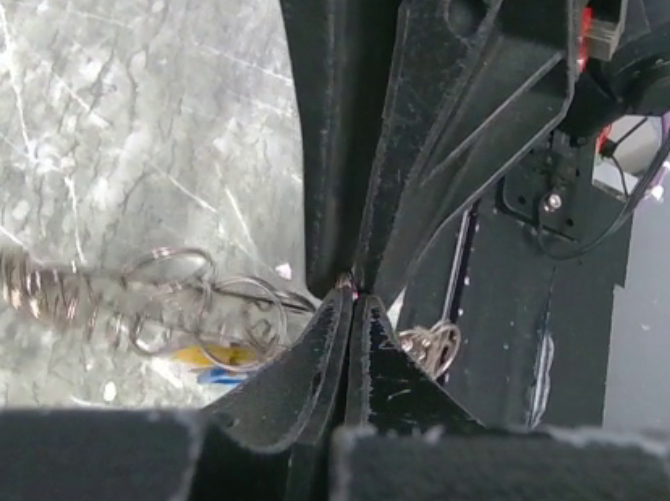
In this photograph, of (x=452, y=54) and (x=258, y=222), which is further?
(x=258, y=222)

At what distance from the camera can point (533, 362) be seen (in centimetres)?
39.1

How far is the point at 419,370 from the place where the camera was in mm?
96

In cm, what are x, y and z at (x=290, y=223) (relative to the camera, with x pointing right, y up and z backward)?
(-2.5, 1.5, -36.4)

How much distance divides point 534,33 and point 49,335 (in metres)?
0.262

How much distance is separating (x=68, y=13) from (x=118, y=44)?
30mm

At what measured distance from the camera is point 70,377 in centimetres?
30.6

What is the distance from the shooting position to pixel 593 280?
422 mm

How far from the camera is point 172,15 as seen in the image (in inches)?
14.70

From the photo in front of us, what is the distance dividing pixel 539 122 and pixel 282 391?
4.21 inches

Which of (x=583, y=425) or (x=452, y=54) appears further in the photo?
(x=583, y=425)

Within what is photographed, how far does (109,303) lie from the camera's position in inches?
12.62

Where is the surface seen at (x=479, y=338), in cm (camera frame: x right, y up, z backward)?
(8.9, -5.4, -38.4)

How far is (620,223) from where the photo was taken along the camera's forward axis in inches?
16.52

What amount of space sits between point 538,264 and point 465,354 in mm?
85

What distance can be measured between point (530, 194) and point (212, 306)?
22.0cm

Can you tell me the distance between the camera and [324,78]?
0.434 ft

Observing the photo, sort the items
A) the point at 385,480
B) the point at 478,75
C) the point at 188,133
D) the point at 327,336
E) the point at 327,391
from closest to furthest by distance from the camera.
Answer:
1. the point at 385,480
2. the point at 327,391
3. the point at 327,336
4. the point at 478,75
5. the point at 188,133

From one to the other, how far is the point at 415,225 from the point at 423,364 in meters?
0.233

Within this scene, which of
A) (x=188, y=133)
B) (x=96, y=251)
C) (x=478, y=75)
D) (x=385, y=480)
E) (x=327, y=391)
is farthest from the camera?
(x=188, y=133)

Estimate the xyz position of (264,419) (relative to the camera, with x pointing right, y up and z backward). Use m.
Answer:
(-0.008, -0.020, -0.078)

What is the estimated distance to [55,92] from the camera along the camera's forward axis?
13.33 inches

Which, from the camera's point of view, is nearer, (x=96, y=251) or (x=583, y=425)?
(x=96, y=251)
